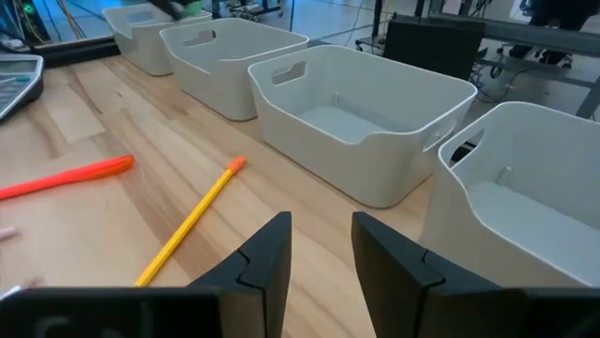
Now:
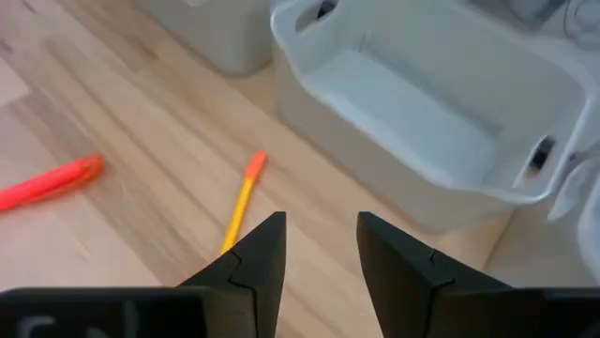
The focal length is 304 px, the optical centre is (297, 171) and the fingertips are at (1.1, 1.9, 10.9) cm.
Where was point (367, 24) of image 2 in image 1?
[336, 85]
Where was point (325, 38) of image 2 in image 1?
[300, 92]
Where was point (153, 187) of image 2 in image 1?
[162, 175]
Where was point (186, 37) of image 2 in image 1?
[209, 101]
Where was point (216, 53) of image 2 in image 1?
[224, 106]
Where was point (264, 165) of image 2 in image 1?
[244, 165]
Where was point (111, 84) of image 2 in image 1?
[154, 126]
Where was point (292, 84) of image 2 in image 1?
[265, 108]
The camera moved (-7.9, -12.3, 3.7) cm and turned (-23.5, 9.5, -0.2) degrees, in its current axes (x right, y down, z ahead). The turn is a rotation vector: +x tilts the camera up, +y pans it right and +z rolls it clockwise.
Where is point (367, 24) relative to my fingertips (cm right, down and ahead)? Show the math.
In image 1: (336, 85)
Lens distortion: small
Without the rotation = (336, 85) rotated by (23.5, -9.5, 0.2) degrees = (288, -76)
Shift in y = -76 - 24 = -100 px
Pixels from centre = -76 - 171 = -247 px
Depth = (focal length * move down - pixels from centre * move ahead) / shift = (304 * (-12.3) - (-247) * 3.7) / (-100) = (-3739.2 - (-913.9)) / (-100) = -2825.3 / (-100) = 28.3 cm
Right of the camera = (x - centre x) * depth / focal length = (367 - 297) * 28.3 / 304 = 6.5 cm
Down from the camera = (y - centre y) * depth / focal length = (24 - 171) * 28.3 / 304 = -13.7 cm
From the fingertips = (right, down, depth) - fingertips = (6.5, -13.7, 28.3) - (1.1, 1.9, 10.9) = (5.4, -15.6, 17.4) cm
Between the fingers? no
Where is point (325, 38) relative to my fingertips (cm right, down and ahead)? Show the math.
In image 1: (300, 92)
Lens distortion: small
Without the rotation = (300, 92) rotated by (23.5, -9.5, 0.2) degrees = (244, -70)
Shift in y = -70 - 38 = -108 px
Pixels from centre = -70 - 171 = -241 px
Depth = (focal length * move down - pixels from centre * move ahead) / shift = (304 * (-12.3) - (-241) * 3.7) / (-108) = (-3739.2 - (-891.7)) / (-108) = -2847.5 / (-108) = 26.4 cm
Right of the camera = (x - centre x) * depth / focal length = (325 - 297) * 26.4 / 304 = 2.4 cm
Down from the camera = (y - centre y) * depth / focal length = (38 - 171) * 26.4 / 304 = -11.5 cm
From the fingertips = (right, down, depth) - fingertips = (2.4, -11.5, 26.4) - (1.1, 1.9, 10.9) = (1.3, -13.4, 15.5) cm
Between the fingers? no
